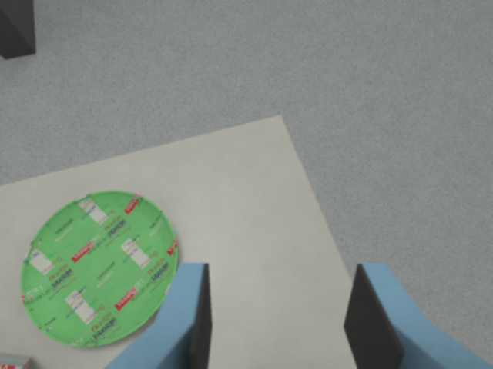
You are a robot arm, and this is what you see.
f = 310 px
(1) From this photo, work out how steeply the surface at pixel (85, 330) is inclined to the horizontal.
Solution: 31°
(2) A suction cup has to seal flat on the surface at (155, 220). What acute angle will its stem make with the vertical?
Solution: 33°
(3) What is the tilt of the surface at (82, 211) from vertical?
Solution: 60°
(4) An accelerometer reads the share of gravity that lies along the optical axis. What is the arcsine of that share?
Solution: 67°
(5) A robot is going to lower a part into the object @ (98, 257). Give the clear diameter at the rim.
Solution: 13 centimeters
